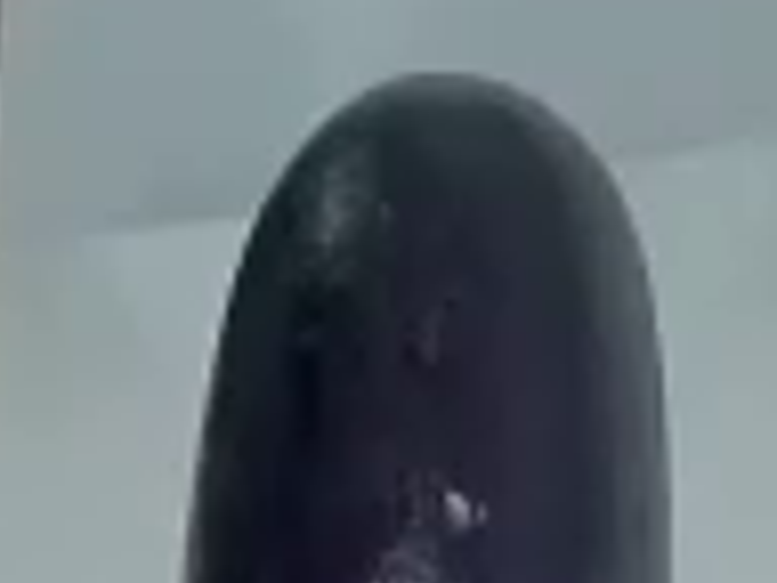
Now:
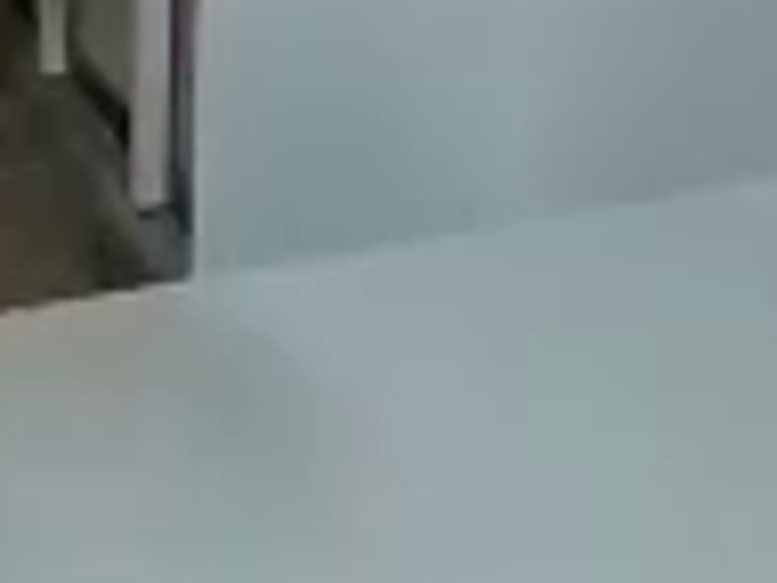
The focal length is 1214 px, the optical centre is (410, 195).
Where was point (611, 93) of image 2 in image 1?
[433, 45]
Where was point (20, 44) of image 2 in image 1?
out of view
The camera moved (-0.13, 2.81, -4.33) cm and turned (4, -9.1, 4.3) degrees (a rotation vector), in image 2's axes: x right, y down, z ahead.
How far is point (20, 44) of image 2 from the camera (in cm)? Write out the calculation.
Same point in image 1: out of view, so can't triangulate
Estimated depth ≈ 317.2 cm
